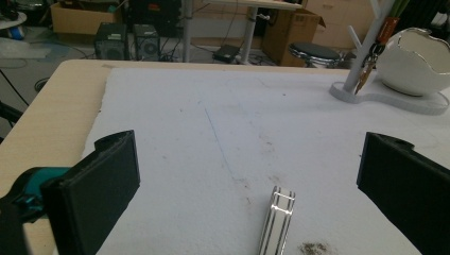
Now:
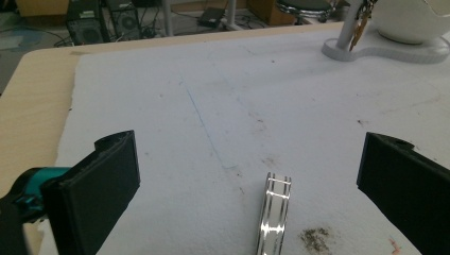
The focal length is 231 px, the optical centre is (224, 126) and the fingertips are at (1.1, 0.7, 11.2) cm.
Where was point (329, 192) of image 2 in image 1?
[329, 213]
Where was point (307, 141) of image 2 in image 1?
[311, 166]
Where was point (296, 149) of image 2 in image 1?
[301, 172]
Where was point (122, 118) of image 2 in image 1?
[145, 124]
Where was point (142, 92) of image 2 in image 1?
[164, 105]
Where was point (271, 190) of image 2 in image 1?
[276, 203]
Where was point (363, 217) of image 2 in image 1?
[360, 239]
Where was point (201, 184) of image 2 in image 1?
[211, 190]
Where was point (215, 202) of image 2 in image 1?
[223, 207]
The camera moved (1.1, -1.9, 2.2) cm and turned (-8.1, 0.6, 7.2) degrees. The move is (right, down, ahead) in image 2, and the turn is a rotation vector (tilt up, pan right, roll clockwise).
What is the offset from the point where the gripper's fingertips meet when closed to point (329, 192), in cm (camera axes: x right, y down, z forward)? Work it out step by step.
Match in image 1: (329, 213)
Lens distortion: small
Corrected for the turn = (329, 213) rotated by (8.1, -0.6, -7.2) degrees = (330, 164)
Disparity in y = 164 - 192 = -28 px
Pixels from centre = 164 - 126 = 38 px
Depth = (focal length * move down - pixels from centre * move ahead) / disparity = (231 * (-1.9) - 38 * 2.2) / (-28) = (-438.9 - 83.6) / (-28) = -522.5 / (-28) = 18.7 cm
Right of the camera = (x - centre x) * depth / focal length = (329 - 224) * 18.7 / 231 = 8.5 cm
Down from the camera = (y - centre y) * depth / focal length = (192 - 126) * 18.7 / 231 = 5.3 cm
From the fingertips = (right, down, depth) - fingertips = (8.5, 5.3, 18.7) - (1.1, 0.7, 11.2) = (7.4, 4.6, 7.5) cm
Would the fingertips close on that exact spot? no
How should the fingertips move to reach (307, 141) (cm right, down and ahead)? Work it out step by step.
Match in image 1: (311, 166)
Lens distortion: small
Corrected for the turn = (311, 166) rotated by (8.1, -0.6, -7.2) degrees = (310, 122)
Disparity in y = 122 - 141 = -19 px
Pixels from centre = 122 - 126 = -4 px
Depth = (focal length * move down - pixels from centre * move ahead) / disparity = (231 * (-1.9) - (-4) * 2.2) / (-19) = (-438.9 - (-8.8)) / (-19) = -430.1 / (-19) = 22.6 cm
Right of the camera = (x - centre x) * depth / focal length = (307 - 224) * 22.6 / 231 = 8.1 cm
Down from the camera = (y - centre y) * depth / focal length = (141 - 126) * 22.6 / 231 = 1.5 cm
From the fingertips = (right, down, depth) - fingertips = (8.1, 1.5, 22.6) - (1.1, 0.7, 11.2) = (7.0, 0.8, 11.4) cm
Would the fingertips close on that exact spot? no
